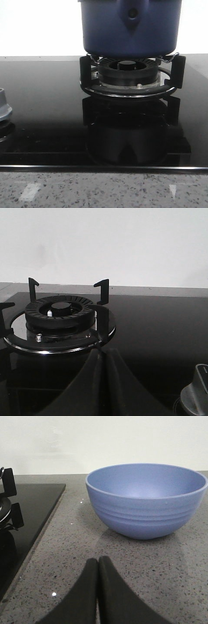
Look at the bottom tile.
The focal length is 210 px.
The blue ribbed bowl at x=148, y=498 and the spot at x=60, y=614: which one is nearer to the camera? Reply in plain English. Weighing the blue ribbed bowl at x=148, y=498 against the spot at x=60, y=614 for camera distance, the nearer is the spot at x=60, y=614.
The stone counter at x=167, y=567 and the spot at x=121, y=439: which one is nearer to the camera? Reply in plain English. Weighing the stone counter at x=167, y=567 against the spot at x=121, y=439 for camera distance, the nearer is the stone counter at x=167, y=567.
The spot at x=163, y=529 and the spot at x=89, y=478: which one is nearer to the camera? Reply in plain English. Weighing the spot at x=163, y=529 against the spot at x=89, y=478 for camera distance, the nearer is the spot at x=163, y=529.
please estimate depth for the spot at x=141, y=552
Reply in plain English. The spot at x=141, y=552 appears at a camera distance of 252 mm.
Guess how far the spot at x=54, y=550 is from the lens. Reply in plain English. The depth at the spot at x=54, y=550 is 260 mm.
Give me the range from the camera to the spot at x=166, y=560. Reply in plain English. Measured from the camera, the spot at x=166, y=560 is 238 mm away.
